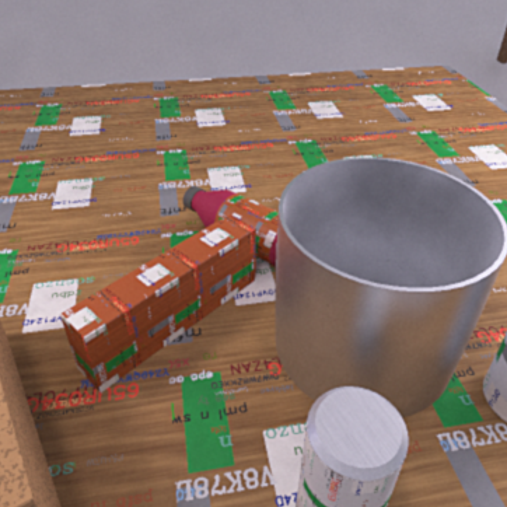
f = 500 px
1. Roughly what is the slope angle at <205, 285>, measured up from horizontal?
90 degrees.
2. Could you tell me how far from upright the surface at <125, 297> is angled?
90 degrees.
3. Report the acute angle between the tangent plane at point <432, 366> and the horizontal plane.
89 degrees.
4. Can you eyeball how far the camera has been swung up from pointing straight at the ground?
50 degrees.
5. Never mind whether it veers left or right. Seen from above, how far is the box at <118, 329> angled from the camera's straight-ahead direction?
43 degrees.
